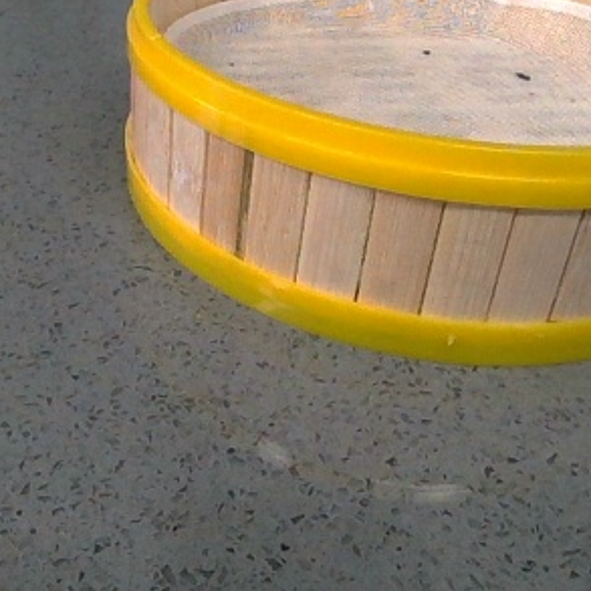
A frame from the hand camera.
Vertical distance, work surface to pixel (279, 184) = 45 millimeters
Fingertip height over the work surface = 83 millimeters
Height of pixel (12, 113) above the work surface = 0 millimeters
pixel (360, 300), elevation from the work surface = 16 millimeters
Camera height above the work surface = 152 millimeters
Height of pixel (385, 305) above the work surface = 16 millimeters
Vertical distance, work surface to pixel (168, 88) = 59 millimeters
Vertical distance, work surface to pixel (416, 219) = 45 millimeters
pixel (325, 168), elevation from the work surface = 55 millimeters
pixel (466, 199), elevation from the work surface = 54 millimeters
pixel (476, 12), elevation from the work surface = 41 millimeters
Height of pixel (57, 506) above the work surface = 0 millimeters
